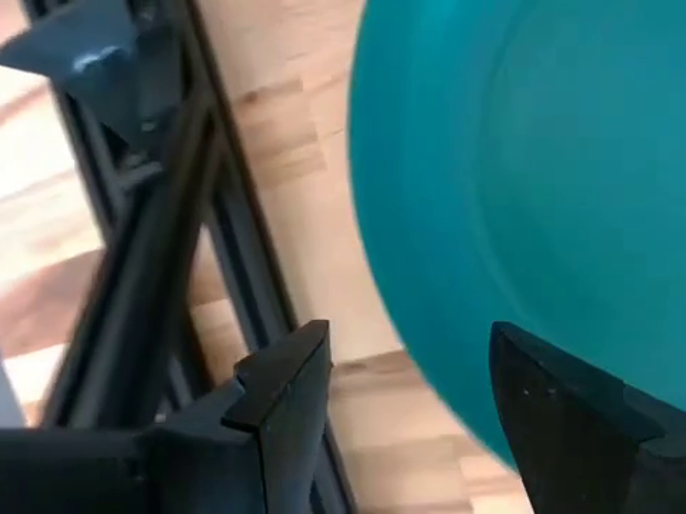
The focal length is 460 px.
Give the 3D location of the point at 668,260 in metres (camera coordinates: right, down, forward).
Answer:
(0.121, 0.001, 0.168)

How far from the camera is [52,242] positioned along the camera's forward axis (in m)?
0.252

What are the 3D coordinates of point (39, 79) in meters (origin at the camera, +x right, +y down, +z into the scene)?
(-0.159, -0.093, 0.245)

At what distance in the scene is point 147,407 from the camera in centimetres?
11.7

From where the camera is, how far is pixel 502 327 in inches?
3.80

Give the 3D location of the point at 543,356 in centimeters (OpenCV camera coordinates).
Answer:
(3.5, 1.7, 8.0)

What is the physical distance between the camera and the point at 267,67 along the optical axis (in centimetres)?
21.0

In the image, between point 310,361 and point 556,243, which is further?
point 556,243

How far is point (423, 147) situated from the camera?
6.54 inches

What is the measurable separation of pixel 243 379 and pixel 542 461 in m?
0.050

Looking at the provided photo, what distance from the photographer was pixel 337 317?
0.696 feet

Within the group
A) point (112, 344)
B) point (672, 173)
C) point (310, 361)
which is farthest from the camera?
point (672, 173)

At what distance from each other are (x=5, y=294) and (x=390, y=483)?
9.30 inches

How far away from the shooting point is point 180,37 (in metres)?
0.193

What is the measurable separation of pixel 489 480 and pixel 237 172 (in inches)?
6.91

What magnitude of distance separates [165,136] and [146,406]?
97 millimetres

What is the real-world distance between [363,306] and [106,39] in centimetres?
15.7

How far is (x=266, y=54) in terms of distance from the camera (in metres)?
0.209

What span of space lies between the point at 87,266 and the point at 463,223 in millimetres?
195

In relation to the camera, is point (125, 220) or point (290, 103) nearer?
point (125, 220)

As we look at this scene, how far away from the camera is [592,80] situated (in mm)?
170

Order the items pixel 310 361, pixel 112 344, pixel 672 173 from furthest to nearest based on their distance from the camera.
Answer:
pixel 672 173 > pixel 112 344 > pixel 310 361

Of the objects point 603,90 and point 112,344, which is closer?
point 112,344
